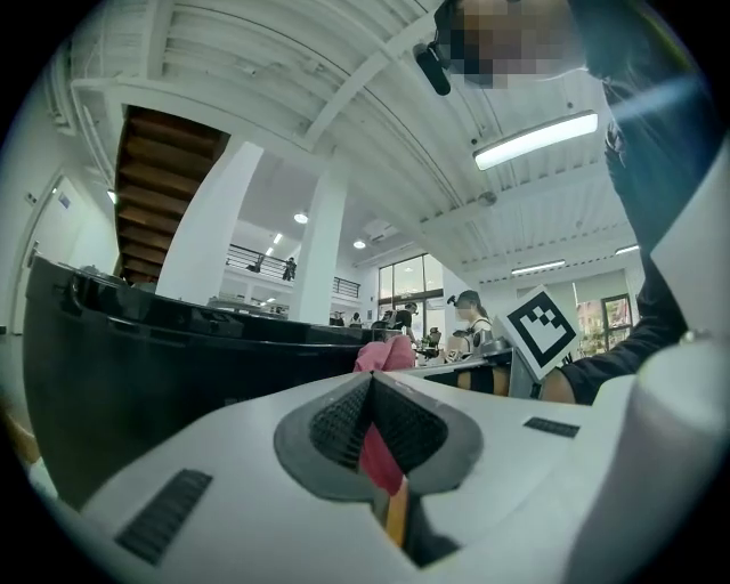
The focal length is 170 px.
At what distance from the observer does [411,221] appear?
2305 millimetres

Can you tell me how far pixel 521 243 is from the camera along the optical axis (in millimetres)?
2651

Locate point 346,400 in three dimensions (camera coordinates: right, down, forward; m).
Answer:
(-0.012, 0.061, 0.082)

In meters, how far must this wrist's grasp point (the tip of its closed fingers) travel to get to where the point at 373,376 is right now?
0.01

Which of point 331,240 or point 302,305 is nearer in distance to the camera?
point 302,305

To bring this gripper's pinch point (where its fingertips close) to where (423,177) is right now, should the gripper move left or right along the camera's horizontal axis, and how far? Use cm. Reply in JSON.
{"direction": "right", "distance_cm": 61.5}

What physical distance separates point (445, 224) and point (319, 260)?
1950mm

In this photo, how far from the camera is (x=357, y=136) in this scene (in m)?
1.32

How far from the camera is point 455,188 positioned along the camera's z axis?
182.1 cm

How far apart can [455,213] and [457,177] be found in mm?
566

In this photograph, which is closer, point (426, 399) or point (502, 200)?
point (426, 399)

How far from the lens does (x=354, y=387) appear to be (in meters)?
0.09

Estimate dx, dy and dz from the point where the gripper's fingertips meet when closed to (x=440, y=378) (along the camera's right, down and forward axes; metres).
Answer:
(0.053, 0.024, 0.020)

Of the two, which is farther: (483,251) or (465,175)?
(483,251)

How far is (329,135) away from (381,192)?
2.758ft

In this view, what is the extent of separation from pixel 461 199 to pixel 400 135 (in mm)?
1170

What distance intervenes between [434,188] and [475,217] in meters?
0.68

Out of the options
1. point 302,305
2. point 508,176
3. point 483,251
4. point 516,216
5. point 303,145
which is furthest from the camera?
point 483,251

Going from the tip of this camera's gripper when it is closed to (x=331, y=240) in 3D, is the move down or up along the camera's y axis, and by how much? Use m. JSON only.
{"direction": "up", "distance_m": 0.408}

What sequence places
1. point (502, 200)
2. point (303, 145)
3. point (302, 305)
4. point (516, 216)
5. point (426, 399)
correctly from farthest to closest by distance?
point (516, 216) → point (502, 200) → point (303, 145) → point (302, 305) → point (426, 399)

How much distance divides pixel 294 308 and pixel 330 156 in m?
1.45

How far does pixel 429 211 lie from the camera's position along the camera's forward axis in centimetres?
229.4

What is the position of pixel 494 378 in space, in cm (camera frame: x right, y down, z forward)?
(10.2, 7.4, 11.3)

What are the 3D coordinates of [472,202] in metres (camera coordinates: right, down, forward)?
(1.373, -1.129, 1.957)

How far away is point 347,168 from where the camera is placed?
149.7cm

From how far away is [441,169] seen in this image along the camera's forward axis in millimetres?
1591

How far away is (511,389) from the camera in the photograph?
0.10 m
